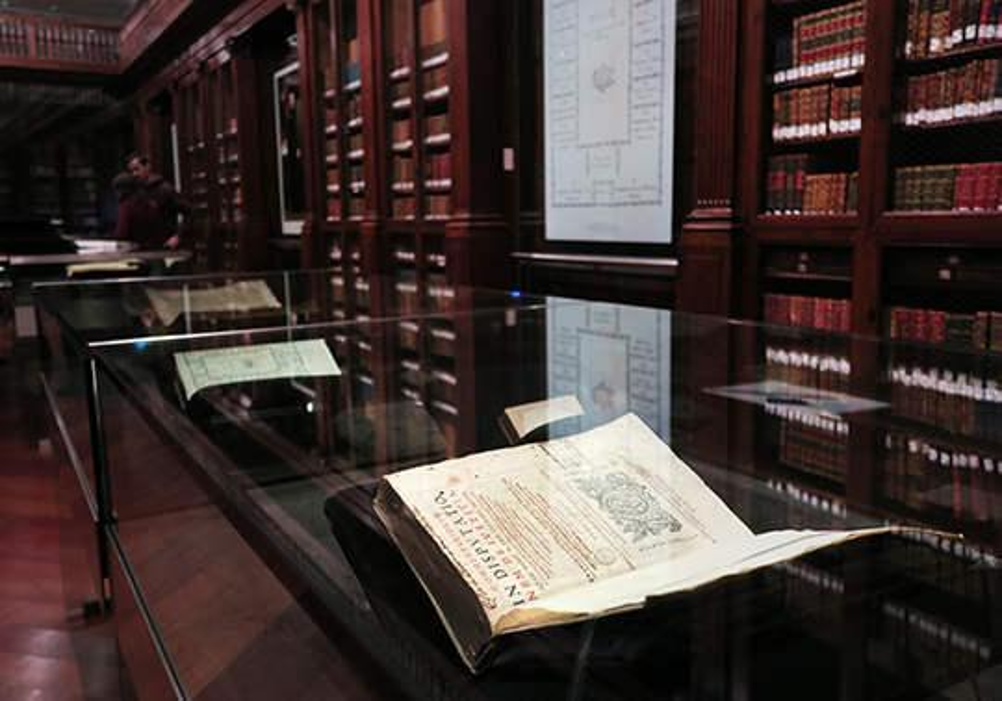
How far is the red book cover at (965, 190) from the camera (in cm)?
307.4
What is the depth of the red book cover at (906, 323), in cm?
334.6
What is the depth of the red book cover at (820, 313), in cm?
366.6
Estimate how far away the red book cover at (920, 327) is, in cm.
330.3
